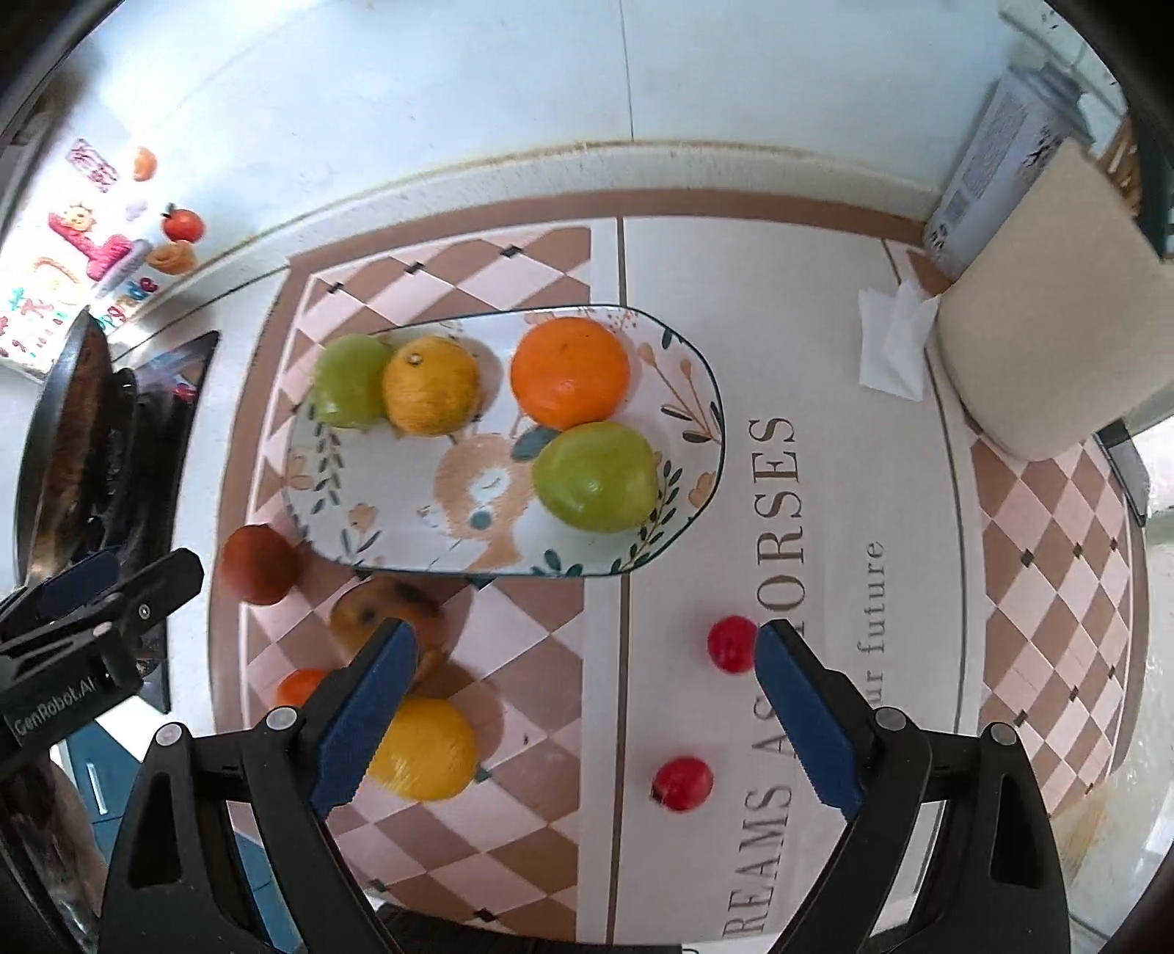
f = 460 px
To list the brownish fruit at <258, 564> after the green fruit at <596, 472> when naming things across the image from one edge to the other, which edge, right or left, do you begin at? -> right
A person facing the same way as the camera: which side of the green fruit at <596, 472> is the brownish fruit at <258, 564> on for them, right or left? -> left
